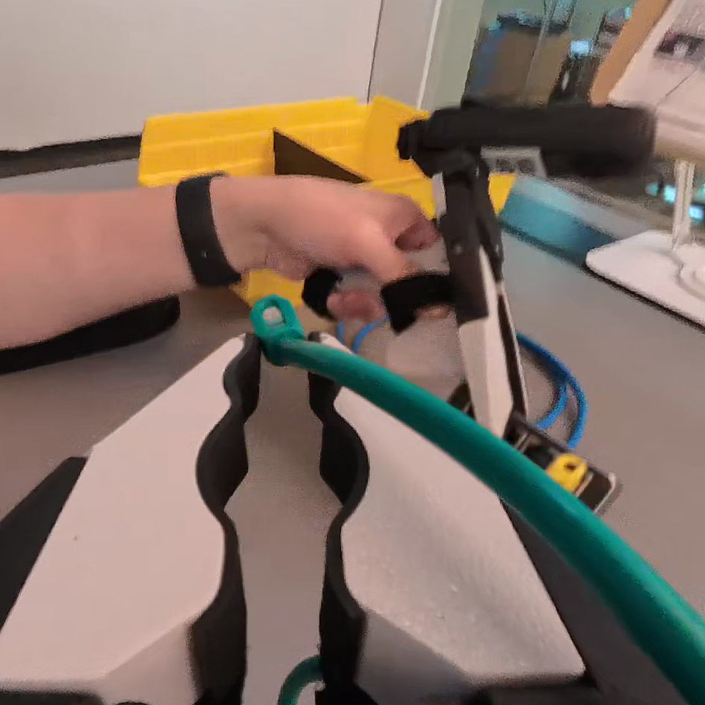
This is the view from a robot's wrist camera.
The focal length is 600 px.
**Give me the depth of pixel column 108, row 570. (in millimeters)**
approx. 72 millimeters

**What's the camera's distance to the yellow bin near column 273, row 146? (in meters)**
approx. 0.629 meters

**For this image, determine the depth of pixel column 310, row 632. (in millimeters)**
approx. 270 millimeters

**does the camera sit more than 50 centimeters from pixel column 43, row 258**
nope

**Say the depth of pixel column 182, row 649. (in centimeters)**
approx. 6.5 centimeters

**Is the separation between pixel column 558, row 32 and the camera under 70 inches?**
nope

